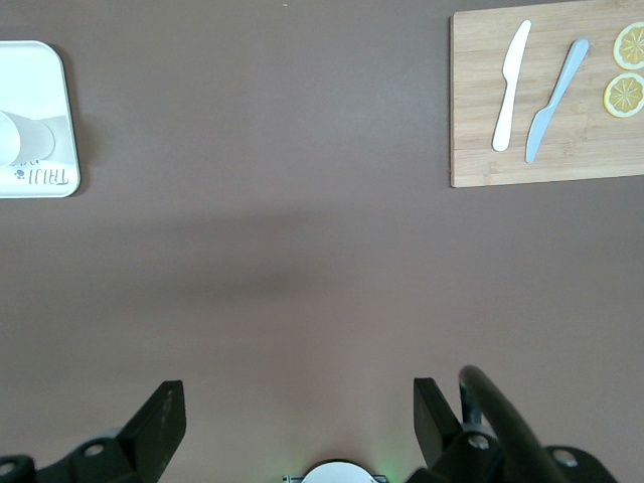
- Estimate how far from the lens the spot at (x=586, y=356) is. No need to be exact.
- Approx. 65 centimetres.
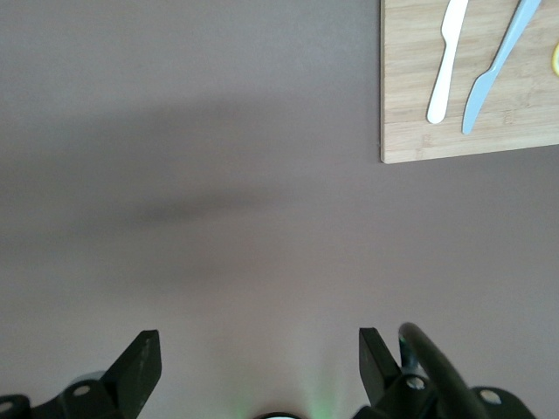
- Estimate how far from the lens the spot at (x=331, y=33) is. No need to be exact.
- Approx. 41 centimetres.
